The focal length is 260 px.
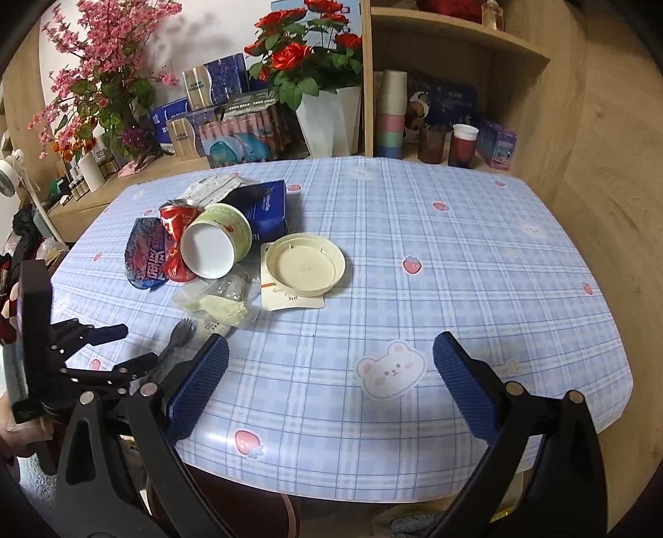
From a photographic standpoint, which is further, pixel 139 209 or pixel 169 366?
pixel 139 209

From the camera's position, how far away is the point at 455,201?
415 millimetres

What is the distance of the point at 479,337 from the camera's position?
23.7cm

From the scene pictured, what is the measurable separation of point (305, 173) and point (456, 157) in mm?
374

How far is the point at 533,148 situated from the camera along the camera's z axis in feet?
1.438

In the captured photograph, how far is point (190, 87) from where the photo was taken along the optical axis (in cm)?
58.6

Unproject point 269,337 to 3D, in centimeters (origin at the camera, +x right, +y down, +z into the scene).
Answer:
(-6.6, 7.6, 25.7)

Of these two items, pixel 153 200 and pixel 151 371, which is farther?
pixel 153 200

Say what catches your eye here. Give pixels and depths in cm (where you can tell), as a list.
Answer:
- dark blue box [261,207]: 35.2 cm
- cream lid [306,265]: 30.8 cm
- white packet [220,186]
- blue checked table [414,257]: 32.5 cm

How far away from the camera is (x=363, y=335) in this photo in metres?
0.253

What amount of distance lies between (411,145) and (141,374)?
0.784m

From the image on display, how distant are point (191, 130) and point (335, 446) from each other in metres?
0.916

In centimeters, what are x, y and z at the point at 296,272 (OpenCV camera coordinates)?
(-4.2, 0.9, 29.9)

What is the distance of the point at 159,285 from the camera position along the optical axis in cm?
31.3

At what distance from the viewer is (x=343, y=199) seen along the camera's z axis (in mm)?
428

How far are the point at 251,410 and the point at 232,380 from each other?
3.9 centimetres

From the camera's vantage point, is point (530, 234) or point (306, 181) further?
point (306, 181)

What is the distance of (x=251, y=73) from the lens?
0.410 metres
